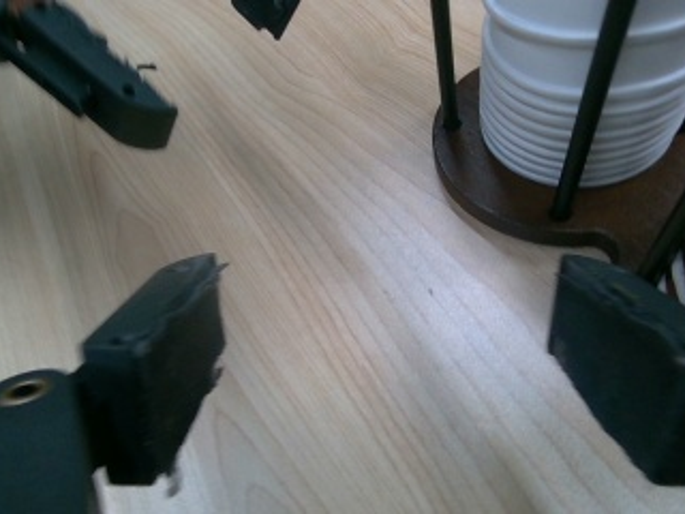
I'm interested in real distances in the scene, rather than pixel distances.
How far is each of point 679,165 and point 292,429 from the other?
17.6 cm

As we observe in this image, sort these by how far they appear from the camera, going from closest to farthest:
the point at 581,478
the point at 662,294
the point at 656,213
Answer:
the point at 662,294, the point at 581,478, the point at 656,213

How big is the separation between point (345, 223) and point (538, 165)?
0.083 metres

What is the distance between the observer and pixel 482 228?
19.3 cm

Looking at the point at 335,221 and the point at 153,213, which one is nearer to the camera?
the point at 335,221

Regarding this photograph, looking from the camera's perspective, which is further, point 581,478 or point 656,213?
point 656,213

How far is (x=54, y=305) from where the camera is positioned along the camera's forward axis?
22.4cm

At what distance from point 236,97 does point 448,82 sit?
0.137 m

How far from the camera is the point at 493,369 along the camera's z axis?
0.538ft

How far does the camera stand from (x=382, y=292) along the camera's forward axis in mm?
189

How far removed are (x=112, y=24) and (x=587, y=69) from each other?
346 millimetres

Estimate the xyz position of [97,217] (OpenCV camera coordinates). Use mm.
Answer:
(-131, -21, 248)

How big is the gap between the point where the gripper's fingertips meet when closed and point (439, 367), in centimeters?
7.0

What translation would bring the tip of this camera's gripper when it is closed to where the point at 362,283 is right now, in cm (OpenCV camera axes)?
(-0.2, 0.3, 8.1)

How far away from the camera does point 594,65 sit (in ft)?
0.398

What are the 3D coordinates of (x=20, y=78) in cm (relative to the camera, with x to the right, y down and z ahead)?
(-23.5, -13.1, 33.9)

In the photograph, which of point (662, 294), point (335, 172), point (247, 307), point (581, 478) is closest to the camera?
point (662, 294)

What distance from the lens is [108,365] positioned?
0.199 ft

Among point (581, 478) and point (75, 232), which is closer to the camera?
point (581, 478)

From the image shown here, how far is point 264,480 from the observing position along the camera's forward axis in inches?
6.39

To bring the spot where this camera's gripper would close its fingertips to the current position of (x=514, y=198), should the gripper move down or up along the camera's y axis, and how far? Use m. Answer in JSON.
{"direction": "up", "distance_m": 0.032}

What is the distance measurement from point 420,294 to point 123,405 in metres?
0.136

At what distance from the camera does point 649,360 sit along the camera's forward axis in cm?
6.6

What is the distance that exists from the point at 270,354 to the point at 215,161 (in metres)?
0.117

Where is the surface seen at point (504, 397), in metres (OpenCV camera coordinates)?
(0.056, 0.048, 0.159)

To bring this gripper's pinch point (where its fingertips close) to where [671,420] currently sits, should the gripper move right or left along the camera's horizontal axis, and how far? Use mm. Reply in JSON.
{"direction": "right", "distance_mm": 36}

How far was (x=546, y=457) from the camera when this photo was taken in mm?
147
